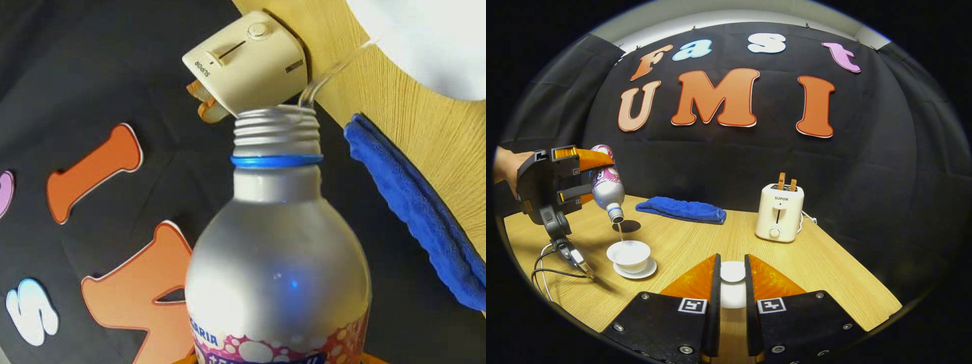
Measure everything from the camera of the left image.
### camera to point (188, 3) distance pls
approximately 58.6 cm

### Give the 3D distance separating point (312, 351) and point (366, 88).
approximately 35.9 cm

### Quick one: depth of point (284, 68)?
approximately 45.1 cm

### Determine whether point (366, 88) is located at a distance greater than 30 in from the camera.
no

